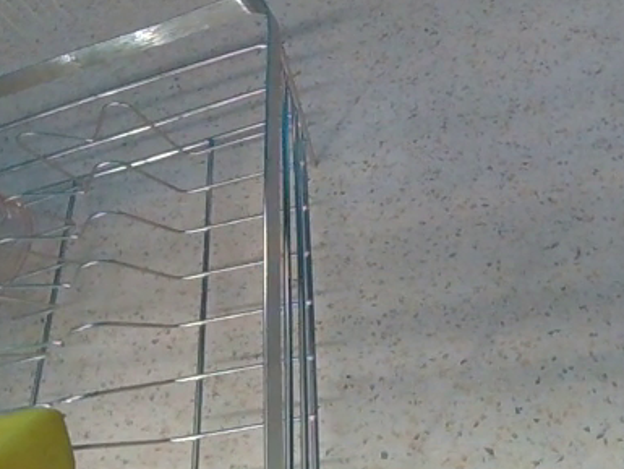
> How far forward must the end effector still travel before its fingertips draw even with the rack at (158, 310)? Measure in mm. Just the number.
257
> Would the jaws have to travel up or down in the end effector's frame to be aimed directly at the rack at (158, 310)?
down
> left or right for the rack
left
